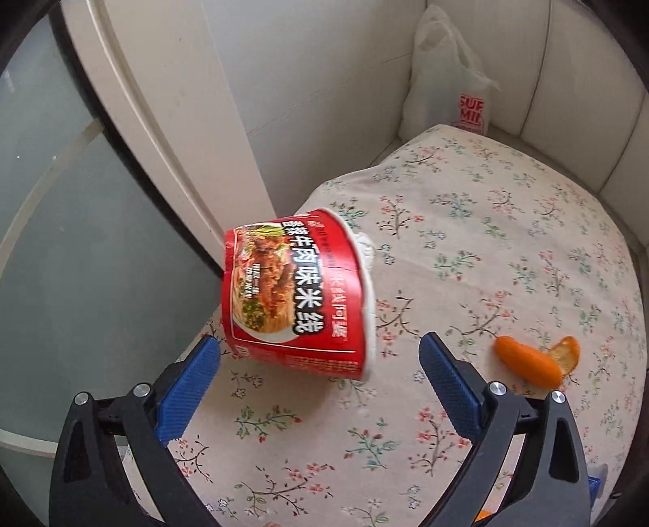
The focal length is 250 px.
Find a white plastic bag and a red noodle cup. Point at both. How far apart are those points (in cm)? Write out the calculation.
White plastic bag: at (449, 83), depth ≈ 46.4 cm
Red noodle cup: at (298, 293), depth ≈ 13.5 cm
Gap in the image plane ≈ 62.4 cm
Depth gap = 46.4 − 13.5 = 32.9 cm
Distance = √(gap in the image plane² + depth gap²) = √(62.4² + 32.9²) = 70.5 cm
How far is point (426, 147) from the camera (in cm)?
29.4
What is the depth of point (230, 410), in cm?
17.1
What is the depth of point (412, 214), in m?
0.245
